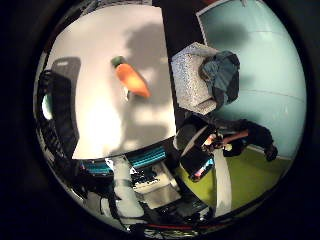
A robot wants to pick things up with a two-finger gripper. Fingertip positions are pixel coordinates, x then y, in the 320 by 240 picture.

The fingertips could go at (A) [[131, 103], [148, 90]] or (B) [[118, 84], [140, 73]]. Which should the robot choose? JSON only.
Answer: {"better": "B", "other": "off_balance"}

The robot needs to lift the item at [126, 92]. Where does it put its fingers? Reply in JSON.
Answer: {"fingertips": [[116, 81], [139, 72]]}

